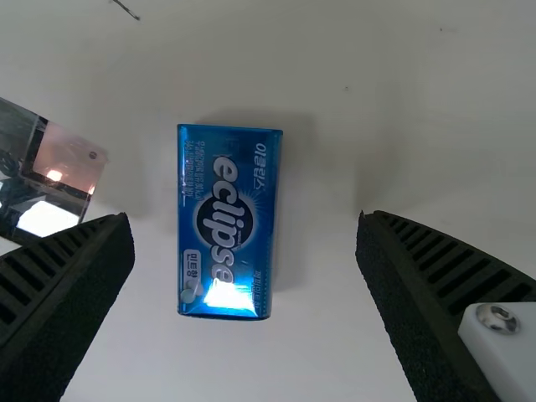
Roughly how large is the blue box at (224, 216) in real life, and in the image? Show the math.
Real size ≈ 7.3 cm
Edge pixels: (219, 317), (230, 127)
Apparent size = √((230 − 219)² + (317 − 127)²) = 190 px
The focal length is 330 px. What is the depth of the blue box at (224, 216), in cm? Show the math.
Distance from the camera = focal length × real size ÷ apparent size = 330 × 7.3 ÷ 190 = 12.7 cm
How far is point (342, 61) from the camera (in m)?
0.131
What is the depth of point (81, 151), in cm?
13.8
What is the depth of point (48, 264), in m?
0.082
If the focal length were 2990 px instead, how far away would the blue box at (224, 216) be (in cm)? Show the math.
Distance from the camera = focal length × real size ÷ apparent size = 2990 × 7.3 ÷ 190 = 114.9 cm
